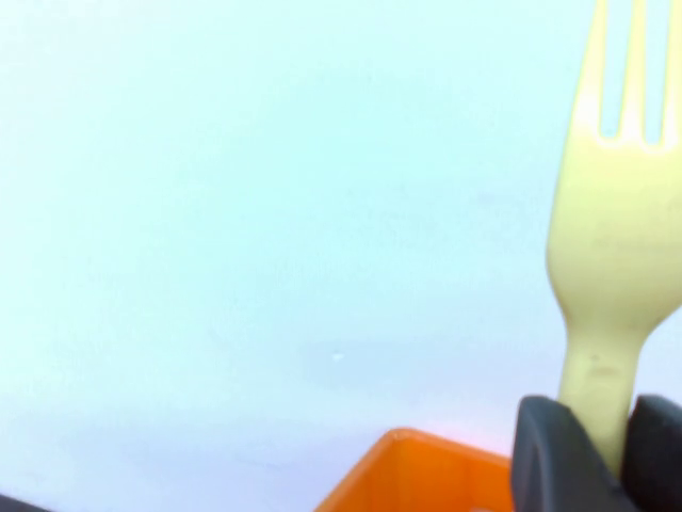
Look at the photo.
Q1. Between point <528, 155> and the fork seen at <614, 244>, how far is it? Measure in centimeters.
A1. roughly 14.5 cm

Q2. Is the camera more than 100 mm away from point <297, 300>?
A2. yes

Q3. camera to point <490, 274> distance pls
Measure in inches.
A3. The depth is 10.4 in.

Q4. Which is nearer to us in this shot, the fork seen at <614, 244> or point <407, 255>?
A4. The fork seen at <614, 244> is nearer the lens.

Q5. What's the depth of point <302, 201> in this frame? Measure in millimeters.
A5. I'd say 281 mm.

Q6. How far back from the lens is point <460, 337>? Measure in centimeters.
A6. Point <460, 337> sits about 28.0 cm away.

